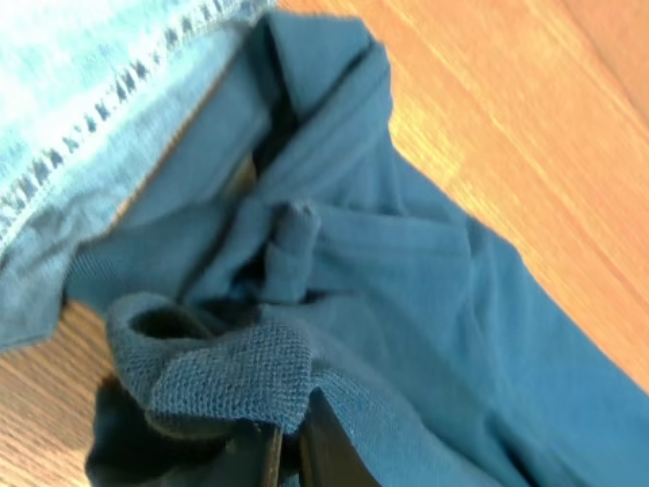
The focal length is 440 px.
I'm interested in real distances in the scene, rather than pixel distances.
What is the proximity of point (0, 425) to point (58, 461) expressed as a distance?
0.029m

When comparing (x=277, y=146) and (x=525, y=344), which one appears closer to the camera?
(x=277, y=146)

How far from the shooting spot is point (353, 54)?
21.3cm

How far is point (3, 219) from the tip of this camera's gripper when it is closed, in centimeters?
12.6

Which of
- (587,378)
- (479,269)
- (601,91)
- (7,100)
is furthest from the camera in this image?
(601,91)

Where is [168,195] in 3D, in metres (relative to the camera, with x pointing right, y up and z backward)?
(-0.075, 0.023, -0.206)

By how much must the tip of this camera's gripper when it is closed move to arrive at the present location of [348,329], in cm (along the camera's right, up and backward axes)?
(2.0, -1.2, -14.1)

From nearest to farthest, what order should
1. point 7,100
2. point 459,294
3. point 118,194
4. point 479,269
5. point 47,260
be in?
point 7,100
point 47,260
point 118,194
point 459,294
point 479,269

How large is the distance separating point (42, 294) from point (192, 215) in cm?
7.2

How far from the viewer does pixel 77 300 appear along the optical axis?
0.596ft

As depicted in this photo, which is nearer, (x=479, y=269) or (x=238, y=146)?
(x=238, y=146)

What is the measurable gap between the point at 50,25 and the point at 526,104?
1.138 feet

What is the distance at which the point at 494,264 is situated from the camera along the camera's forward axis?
0.305 m

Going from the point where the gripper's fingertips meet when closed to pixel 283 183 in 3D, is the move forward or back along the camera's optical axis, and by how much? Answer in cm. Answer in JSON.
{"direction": "forward", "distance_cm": 10.6}

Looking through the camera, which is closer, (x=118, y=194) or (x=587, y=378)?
(x=118, y=194)

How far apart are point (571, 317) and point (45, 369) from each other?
1.236 ft

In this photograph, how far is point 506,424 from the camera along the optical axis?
303mm

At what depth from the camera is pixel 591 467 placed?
0.344 metres

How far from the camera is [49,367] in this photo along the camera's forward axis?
0.601 ft

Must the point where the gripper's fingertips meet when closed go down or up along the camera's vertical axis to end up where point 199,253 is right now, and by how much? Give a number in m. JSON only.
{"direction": "up", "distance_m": 0.029}

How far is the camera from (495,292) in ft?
0.989

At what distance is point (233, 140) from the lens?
22.5 centimetres

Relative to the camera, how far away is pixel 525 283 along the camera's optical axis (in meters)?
0.318

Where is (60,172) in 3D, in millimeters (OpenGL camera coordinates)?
(-100, 27, -158)

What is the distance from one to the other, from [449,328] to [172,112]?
0.645ft

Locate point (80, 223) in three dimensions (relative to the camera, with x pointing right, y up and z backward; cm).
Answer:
(-10.8, 0.9, -18.6)

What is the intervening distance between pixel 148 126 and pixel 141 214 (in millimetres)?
41
